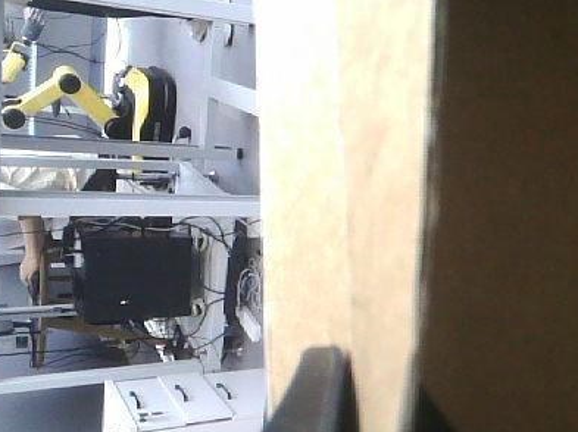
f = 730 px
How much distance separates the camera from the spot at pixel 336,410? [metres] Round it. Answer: It's about 0.09 metres away.
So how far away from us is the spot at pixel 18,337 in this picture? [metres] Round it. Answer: Its depth is about 2.92 metres.
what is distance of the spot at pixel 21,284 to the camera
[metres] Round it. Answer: The spot at pixel 21,284 sits about 3.05 metres away.
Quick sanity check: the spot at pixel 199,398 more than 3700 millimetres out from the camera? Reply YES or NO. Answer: NO
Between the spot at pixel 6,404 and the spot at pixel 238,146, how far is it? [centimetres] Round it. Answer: Best guess: 161 centimetres.
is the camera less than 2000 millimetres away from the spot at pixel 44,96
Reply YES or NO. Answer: NO
